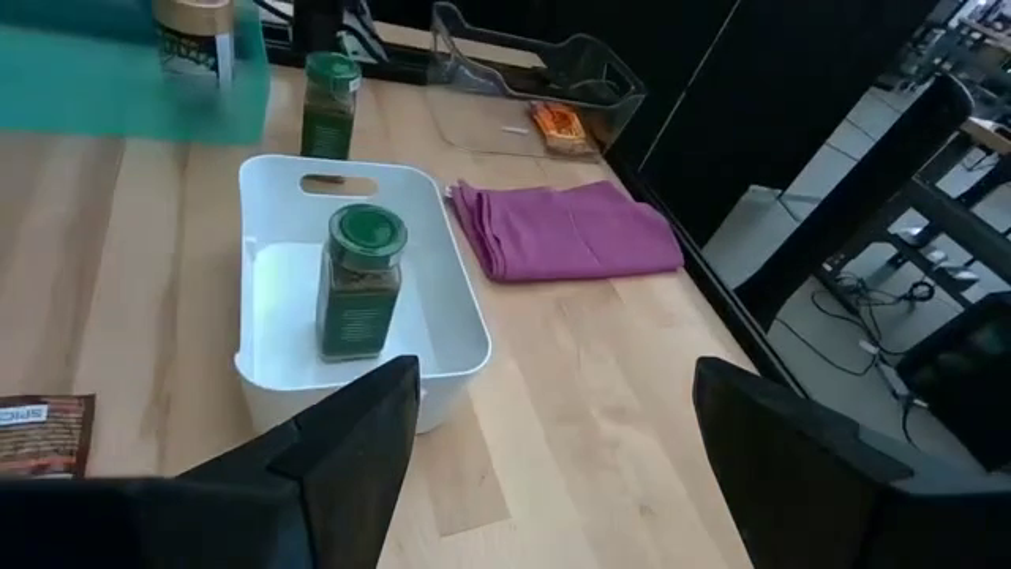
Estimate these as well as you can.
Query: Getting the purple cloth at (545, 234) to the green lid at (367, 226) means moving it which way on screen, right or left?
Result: left
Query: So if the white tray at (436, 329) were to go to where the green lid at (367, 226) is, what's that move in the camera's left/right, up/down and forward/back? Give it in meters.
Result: left by 0.027 m, then up by 0.066 m, then back by 0.093 m
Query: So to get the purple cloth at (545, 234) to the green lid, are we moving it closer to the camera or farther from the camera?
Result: closer
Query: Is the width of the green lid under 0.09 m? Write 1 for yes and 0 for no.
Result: 1
